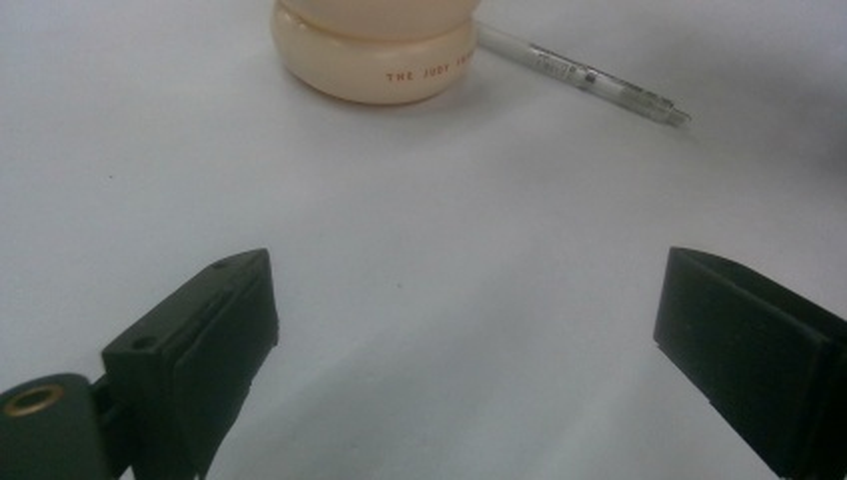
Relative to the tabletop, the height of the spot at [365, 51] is 0.031 m.
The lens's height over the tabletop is 0.131 m.
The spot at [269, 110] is 0.000 m above the tabletop.
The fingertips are 0.038 m off the tabletop.
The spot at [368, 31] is 0.040 m above the tabletop.
